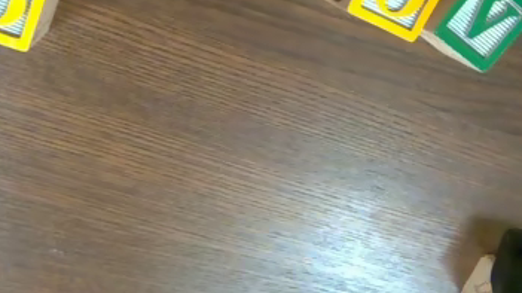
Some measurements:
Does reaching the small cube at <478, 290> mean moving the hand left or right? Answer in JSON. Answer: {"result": "right"}
